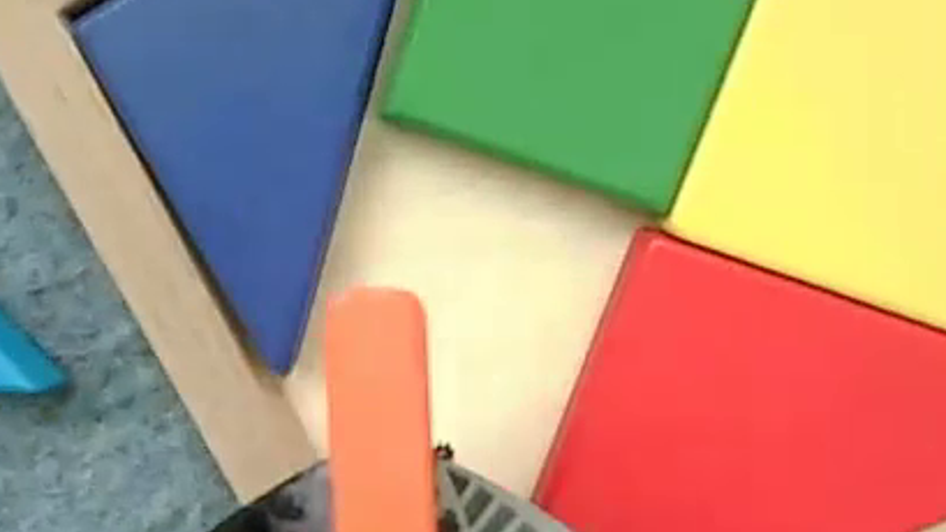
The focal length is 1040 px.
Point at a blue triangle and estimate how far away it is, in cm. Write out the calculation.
Pixel: (237, 58)
Edges: (84, 15), (365, 92)
Apparent span = √((365 − 84)² + (92 − 15)²) = 291 px
Physical span ≈ 3.3 cm
Depth = focal length × physical span / apparent span = 1040 × 3.3 / 291 = 11.8 cm
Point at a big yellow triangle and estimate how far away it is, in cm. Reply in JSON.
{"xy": [910, 153], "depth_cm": 11.9}
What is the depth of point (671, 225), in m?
0.122
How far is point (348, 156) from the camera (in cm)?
12.4
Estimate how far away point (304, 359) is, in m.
0.136
